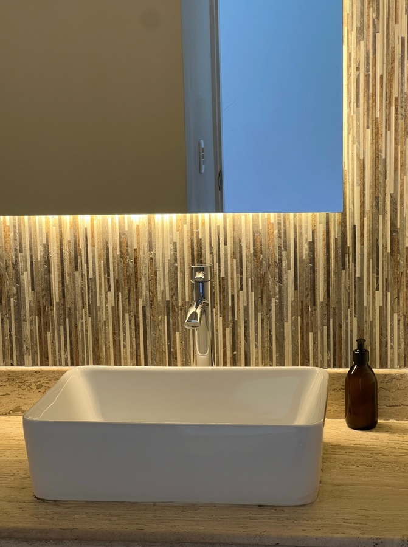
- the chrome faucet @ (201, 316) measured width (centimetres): 4
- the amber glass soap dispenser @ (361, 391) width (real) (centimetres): 6
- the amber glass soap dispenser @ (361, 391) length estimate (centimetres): 17
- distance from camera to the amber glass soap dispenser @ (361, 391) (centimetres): 186
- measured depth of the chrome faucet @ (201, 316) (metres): 1.89
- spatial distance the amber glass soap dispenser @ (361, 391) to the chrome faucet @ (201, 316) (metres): 0.32
